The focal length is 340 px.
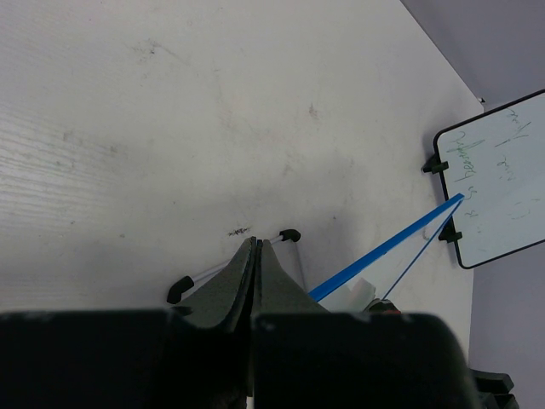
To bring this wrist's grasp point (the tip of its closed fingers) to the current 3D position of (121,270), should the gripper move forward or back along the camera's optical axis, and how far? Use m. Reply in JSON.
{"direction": "forward", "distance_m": 0.097}

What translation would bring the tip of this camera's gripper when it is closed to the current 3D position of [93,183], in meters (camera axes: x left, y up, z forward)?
(0.120, 0.034, 0.084)

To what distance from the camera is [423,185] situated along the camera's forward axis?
59.5cm

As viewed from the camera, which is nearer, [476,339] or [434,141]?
[434,141]

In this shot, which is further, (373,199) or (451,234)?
(451,234)

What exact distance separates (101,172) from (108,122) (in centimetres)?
3.7

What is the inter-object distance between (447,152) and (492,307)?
0.45 m

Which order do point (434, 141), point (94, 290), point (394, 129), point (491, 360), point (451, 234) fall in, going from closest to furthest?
point (94, 290) → point (394, 129) → point (434, 141) → point (451, 234) → point (491, 360)

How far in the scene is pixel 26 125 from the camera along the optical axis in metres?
0.21

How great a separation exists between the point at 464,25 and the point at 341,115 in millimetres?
393

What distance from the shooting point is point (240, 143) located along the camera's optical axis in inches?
12.60

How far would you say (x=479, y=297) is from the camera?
804mm

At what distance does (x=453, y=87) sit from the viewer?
2.260ft

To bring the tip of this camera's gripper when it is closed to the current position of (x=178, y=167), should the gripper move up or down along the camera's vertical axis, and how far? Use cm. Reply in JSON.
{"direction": "up", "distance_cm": 5.1}

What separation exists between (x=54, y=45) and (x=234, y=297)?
0.23 metres

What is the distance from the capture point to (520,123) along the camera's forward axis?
1.849 feet

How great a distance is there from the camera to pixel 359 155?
1.497ft

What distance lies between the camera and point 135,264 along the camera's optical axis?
25.4 cm

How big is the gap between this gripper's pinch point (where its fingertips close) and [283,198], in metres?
0.21

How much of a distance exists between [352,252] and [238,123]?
235 mm

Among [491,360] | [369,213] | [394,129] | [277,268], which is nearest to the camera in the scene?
[277,268]

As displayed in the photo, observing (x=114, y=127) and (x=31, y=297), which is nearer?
(x=31, y=297)

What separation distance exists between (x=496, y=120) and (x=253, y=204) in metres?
0.48

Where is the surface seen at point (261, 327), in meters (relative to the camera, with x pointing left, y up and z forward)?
(0.001, -0.011, 0.032)

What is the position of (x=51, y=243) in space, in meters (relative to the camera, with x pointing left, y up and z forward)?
(0.143, -0.023, 0.217)

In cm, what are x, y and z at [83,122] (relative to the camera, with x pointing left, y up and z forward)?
(12.9, 5.9, 22.9)

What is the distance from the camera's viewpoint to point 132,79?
0.824 feet
